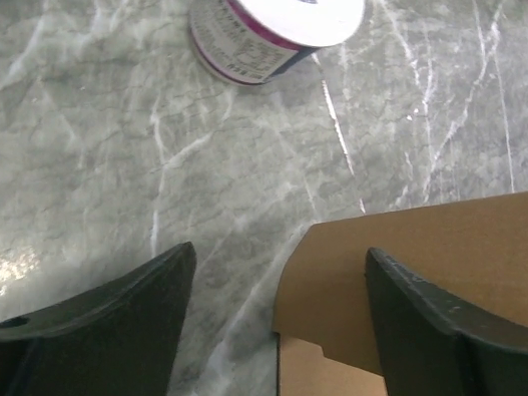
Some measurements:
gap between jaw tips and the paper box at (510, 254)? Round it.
around 3 inches
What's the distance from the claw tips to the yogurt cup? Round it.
around 4 inches
